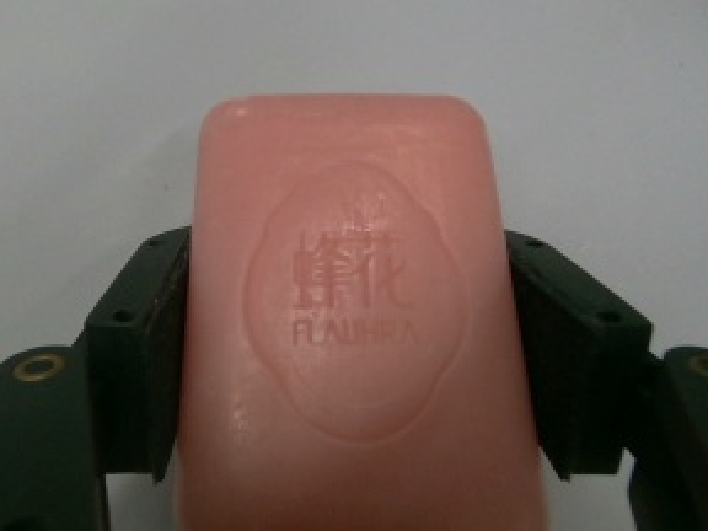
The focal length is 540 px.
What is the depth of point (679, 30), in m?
0.13
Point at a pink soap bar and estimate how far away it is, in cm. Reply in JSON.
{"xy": [357, 428], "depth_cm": 7.2}
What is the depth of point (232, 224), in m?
0.08
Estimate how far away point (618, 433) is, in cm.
7.0
